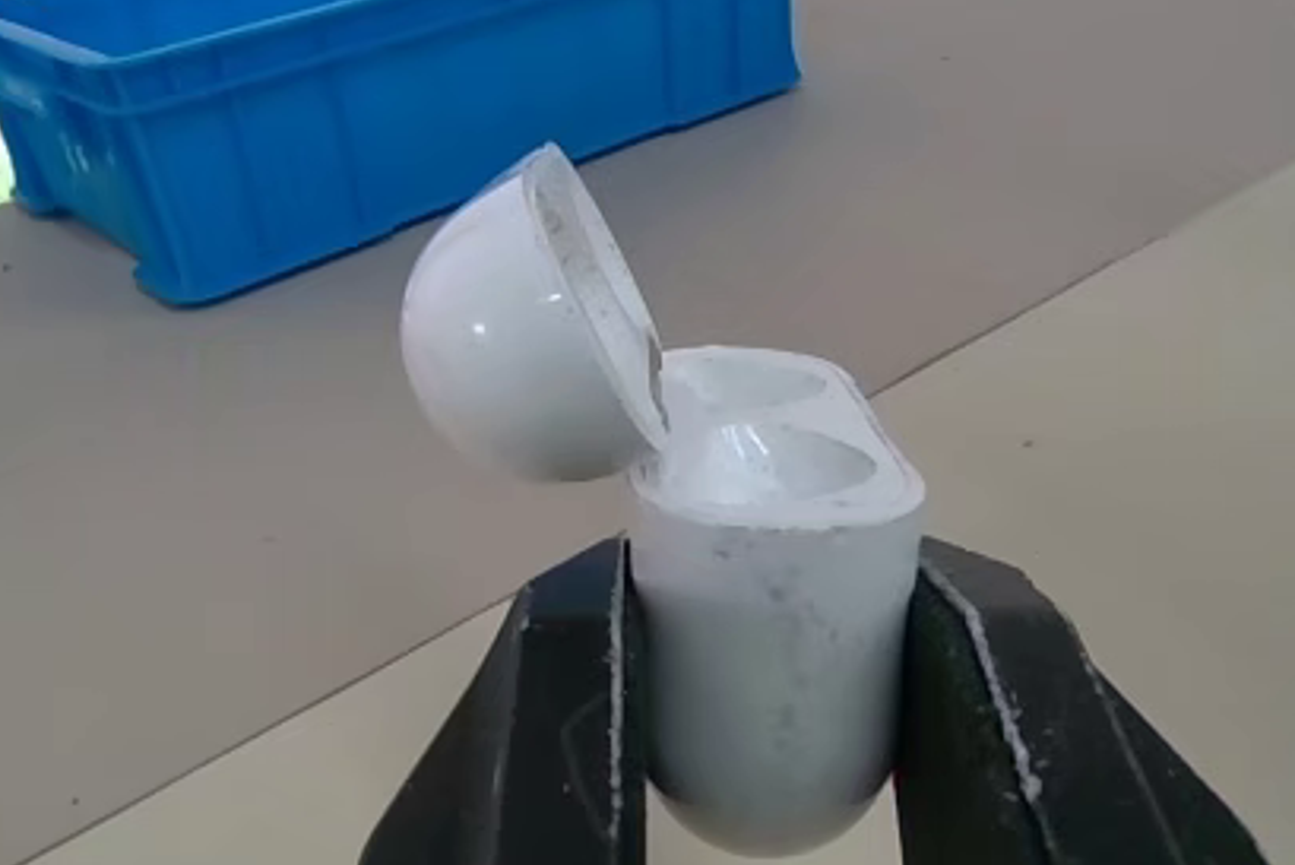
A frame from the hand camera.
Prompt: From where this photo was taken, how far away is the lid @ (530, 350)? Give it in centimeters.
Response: 7.7 cm

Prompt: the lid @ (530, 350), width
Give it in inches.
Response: 0.6 in

